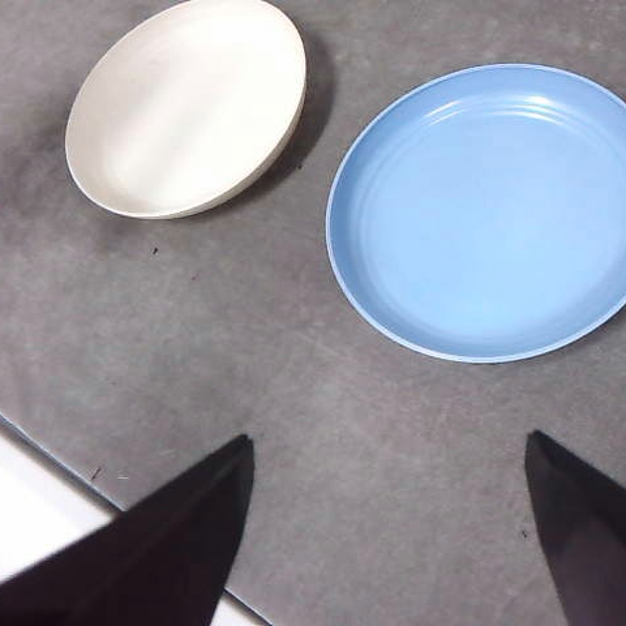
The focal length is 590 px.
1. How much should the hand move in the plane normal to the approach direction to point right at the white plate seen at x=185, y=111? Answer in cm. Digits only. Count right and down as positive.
[-16.0, -5.0]
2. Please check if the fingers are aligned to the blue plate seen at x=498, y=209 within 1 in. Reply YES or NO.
NO
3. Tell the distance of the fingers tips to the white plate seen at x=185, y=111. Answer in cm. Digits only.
42.3
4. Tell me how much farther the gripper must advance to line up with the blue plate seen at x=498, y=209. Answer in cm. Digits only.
26.3
